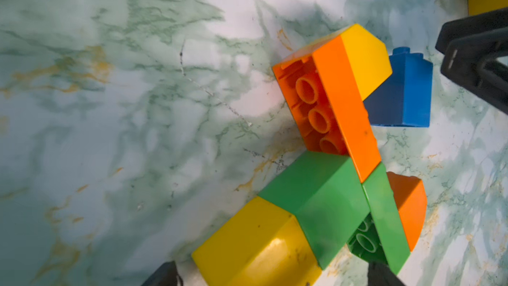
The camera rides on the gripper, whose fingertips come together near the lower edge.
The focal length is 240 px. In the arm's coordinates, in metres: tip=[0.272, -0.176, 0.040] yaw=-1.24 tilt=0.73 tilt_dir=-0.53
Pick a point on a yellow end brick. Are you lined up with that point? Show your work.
Yellow end brick: at (254, 272)
Where the gripper would land if it went straight down: (267, 275)
Gap right in the image ≈ -0.006 m
Gap up in the image ≈ 0.003 m
Image right, in the arm's axes = (cos(yaw), sin(yaw)) = (cos(-1.24), sin(-1.24)) = (0.325, -0.946)
Image up, in the arm's axes = (-sin(yaw), cos(yaw)) = (0.946, 0.325)
Move = gap right * image right + gap up * image up = -0.006 * (0.325, -0.946) + 0.003 * (0.946, 0.325) = (0.001, 0.007) m
Goal = tip + move = (0.272, -0.176) + (0.001, 0.007) = (0.273, -0.169) m
Length of the move = sqrt(0.001^2 + 0.007^2) = 0.007 m
Lined up (within 0.02 m)? 0.007 < 0.02, so yes
